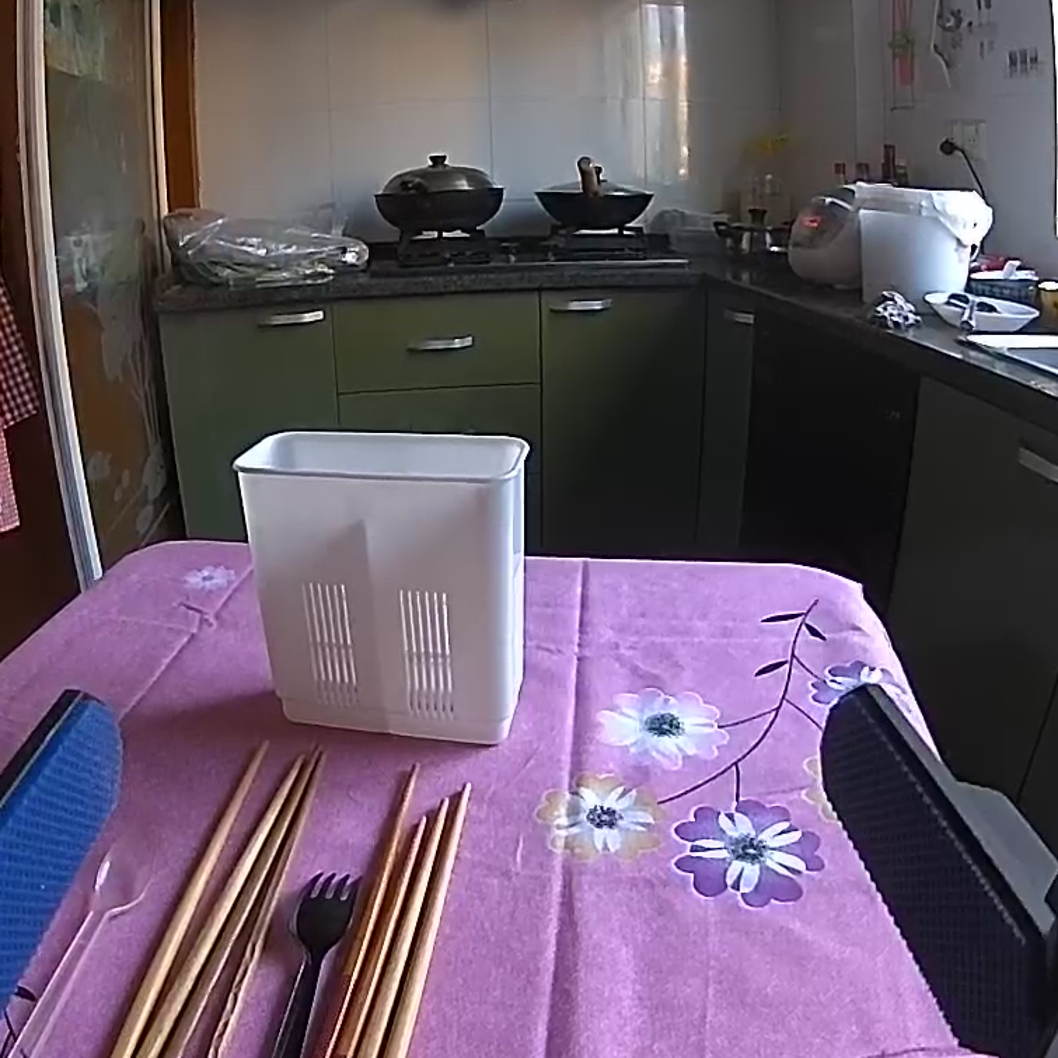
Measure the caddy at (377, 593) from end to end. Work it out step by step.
True span ~ 16.6 cm
Endpoints: (374, 733), (382, 434)
Span in the image = sqrt((382 - 374)**2 + (733 - 434)**2) = 299 px
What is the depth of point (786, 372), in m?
1.558
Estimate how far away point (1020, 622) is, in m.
0.884
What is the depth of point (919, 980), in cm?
26.9
